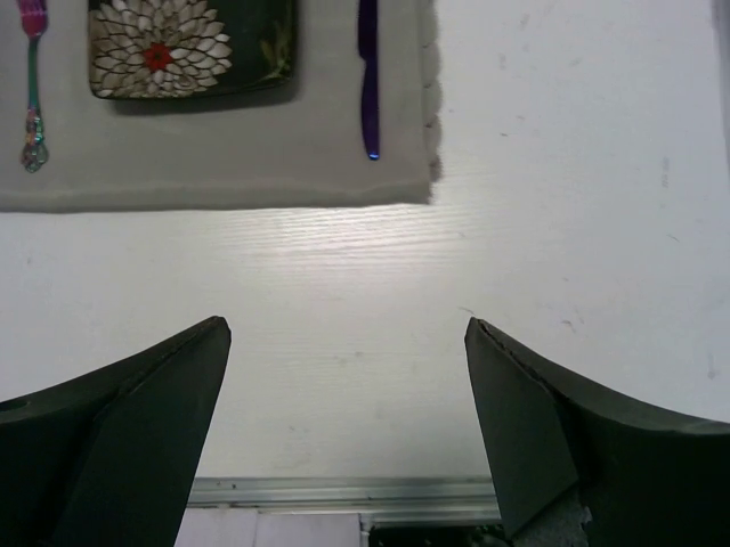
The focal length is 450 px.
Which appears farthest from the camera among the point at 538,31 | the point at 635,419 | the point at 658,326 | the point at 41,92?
the point at 41,92

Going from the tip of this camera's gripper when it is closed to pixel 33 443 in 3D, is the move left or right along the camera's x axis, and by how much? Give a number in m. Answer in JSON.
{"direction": "left", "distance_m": 0.041}

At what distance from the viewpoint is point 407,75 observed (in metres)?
0.40

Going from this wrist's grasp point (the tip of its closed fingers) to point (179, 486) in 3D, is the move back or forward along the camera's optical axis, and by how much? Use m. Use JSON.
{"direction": "back", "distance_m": 0.037}

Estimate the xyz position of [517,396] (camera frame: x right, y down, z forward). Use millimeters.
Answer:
(35, 27, 103)

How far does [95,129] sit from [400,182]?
0.971ft

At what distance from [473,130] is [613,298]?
189mm

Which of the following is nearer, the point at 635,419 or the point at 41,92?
the point at 635,419

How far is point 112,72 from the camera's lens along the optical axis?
0.41 m

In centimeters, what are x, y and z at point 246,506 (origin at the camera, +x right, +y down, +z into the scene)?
(-10.4, 19.9, 39.1)

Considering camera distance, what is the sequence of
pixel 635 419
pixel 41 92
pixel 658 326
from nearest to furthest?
1. pixel 635 419
2. pixel 658 326
3. pixel 41 92

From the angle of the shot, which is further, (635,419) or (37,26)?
(37,26)

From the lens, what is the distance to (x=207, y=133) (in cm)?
41.1

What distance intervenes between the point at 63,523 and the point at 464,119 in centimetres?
40.1

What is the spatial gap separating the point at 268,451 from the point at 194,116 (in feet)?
1.03

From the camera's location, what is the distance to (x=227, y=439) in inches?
15.65

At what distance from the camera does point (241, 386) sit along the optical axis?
400mm

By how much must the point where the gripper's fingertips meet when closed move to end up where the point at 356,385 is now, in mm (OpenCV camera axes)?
(-2, 76, 242)

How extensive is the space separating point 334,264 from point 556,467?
32.8cm

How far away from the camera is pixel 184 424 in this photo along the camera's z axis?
0.12 m

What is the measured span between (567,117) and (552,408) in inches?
14.98

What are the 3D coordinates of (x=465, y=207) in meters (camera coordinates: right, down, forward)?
(0.089, -0.064, 0.394)

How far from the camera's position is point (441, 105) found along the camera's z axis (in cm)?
40.3

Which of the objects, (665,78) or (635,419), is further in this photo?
(665,78)

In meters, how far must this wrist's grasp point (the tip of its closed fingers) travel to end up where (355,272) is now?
0.25

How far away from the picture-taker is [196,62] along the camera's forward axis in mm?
410

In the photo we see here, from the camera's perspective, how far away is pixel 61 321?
41.8 centimetres
